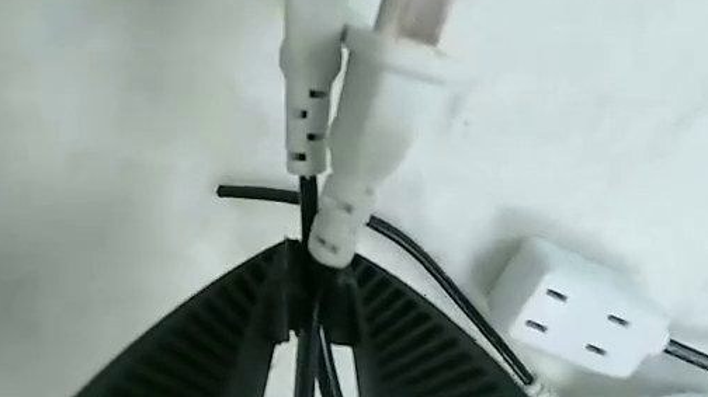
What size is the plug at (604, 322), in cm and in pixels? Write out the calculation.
Real span ≈ 5.3 cm
Opposite edges: (500, 276), (661, 348)
Apparent span = sqrt((661 - 500)^2 + (348 - 276)^2) = 176 px
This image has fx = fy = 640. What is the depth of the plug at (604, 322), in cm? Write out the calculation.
Depth = focal length * real span / apparent span = 640 * 5.3 / 176 = 19.3 cm
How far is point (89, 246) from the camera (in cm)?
20.7
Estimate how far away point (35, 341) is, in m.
0.221
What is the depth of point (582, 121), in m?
0.188
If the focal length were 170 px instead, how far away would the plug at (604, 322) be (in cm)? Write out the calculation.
Depth = focal length * real span / apparent span = 170 * 5.3 / 176 = 5.1 cm
